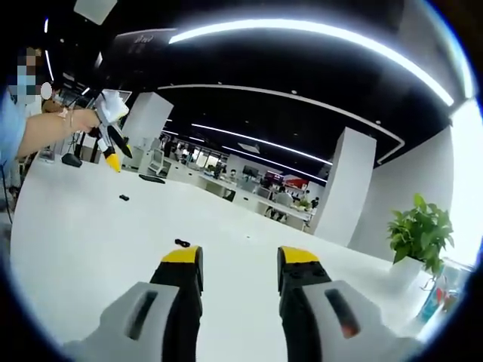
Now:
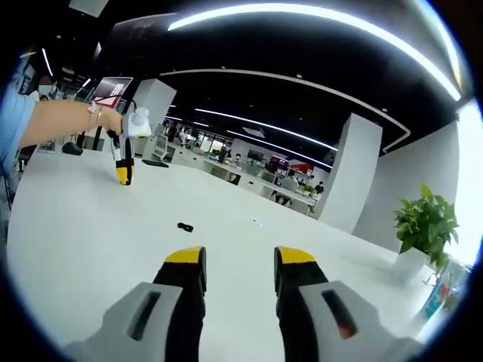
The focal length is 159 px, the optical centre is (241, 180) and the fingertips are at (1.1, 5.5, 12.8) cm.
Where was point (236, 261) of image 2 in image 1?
[232, 274]
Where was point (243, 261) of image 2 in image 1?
[238, 274]
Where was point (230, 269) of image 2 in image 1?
[226, 281]
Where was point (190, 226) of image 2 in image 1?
[187, 242]
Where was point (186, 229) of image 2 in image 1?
[183, 245]
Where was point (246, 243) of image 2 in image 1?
[241, 258]
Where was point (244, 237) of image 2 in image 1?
[239, 252]
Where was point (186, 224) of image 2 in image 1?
[182, 240]
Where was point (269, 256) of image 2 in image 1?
[268, 262]
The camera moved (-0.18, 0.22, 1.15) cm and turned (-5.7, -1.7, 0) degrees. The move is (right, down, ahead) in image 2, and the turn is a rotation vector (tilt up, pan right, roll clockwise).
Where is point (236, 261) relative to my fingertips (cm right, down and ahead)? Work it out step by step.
In image 1: (232, 274)
Lens distortion: too large to triangulate
Depth by eye ≈ 24.5 cm
Right of the camera ≈ -0.8 cm
Down from the camera ≈ 13.8 cm
From the fingertips = (right, down, depth) - fingertips = (-0.8, 13.8, 24.5) - (1.1, 5.5, 12.8) = (-1.9, 8.3, 11.7) cm
Between the fingers? no
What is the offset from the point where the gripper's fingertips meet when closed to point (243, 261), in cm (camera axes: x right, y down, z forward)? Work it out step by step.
In image 1: (238, 274)
Lens distortion: too large to triangulate
Depth by eye ≈ 25.2 cm
Right of the camera ≈ 0.4 cm
Down from the camera ≈ 14.2 cm
From the fingertips = (right, down, depth) - fingertips = (0.4, 14.2, 25.2) - (1.1, 5.5, 12.8) = (-0.7, 8.7, 12.4) cm
Between the fingers? no
